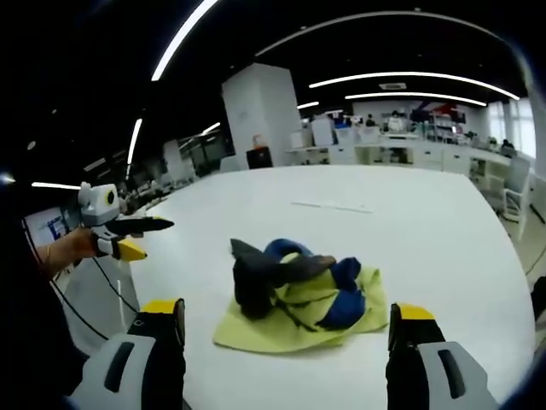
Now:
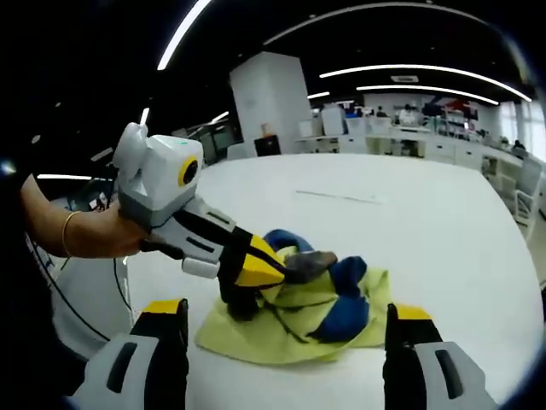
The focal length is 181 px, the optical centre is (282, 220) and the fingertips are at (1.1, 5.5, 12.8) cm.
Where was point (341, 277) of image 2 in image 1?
[340, 275]
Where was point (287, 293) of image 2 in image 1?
[294, 291]
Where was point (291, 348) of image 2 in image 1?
[302, 337]
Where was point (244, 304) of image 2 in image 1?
[256, 304]
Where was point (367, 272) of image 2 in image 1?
[361, 271]
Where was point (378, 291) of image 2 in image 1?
[372, 286]
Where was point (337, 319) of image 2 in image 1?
[339, 309]
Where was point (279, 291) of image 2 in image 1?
[286, 290]
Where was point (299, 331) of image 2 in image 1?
[309, 322]
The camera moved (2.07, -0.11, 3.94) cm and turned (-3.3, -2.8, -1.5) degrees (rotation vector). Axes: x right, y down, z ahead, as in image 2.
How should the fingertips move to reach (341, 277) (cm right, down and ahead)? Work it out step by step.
Match in image 1: (340, 275)
Lens distortion: too large to triangulate
Estimated depth ≈ 18.1 cm
Right of the camera ≈ 6.3 cm
Down from the camera ≈ 6.1 cm
Offset = (right, down, depth) − fingertips = (6.3, 6.1, 18.1) − (1.1, 5.5, 12.8) = (5.2, 0.6, 5.3) cm
Between the fingers? no
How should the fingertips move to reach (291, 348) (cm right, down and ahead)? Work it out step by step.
Match in image 1: (302, 337)
Lens distortion: too large to triangulate
Estimated depth ≈ 15.6 cm
Right of the camera ≈ 0.9 cm
Down from the camera ≈ 13.4 cm
Offset = (right, down, depth) − fingertips = (0.9, 13.4, 15.6) − (1.1, 5.5, 12.8) = (-0.2, 7.9, 2.8) cm
Between the fingers? no
